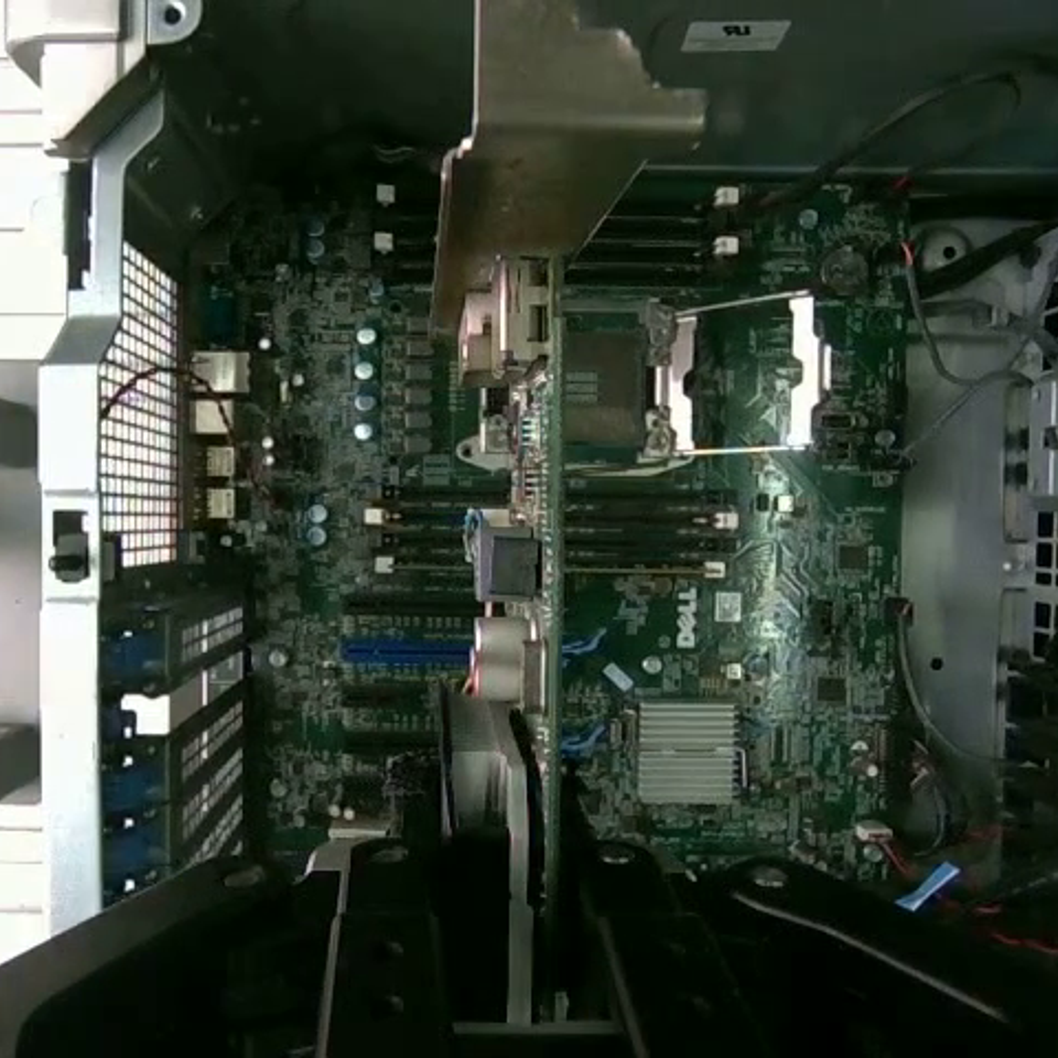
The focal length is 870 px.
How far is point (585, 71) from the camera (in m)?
0.088
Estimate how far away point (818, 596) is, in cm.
37.8
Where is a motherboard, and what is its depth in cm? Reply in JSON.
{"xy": [646, 486], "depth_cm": 37.8}
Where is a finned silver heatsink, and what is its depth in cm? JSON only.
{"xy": [686, 737], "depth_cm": 37.6}
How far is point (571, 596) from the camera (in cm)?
38.0
